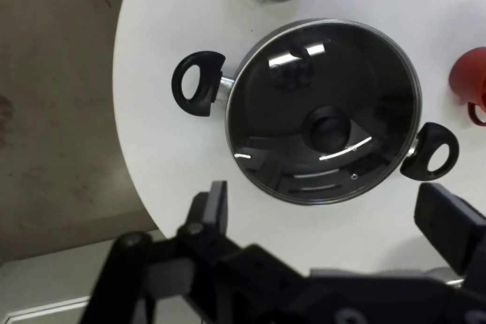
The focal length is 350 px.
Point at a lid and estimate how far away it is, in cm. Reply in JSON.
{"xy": [279, 107], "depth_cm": 51.0}
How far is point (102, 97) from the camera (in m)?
1.27
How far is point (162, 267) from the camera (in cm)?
10.7
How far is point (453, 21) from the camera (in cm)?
50.3
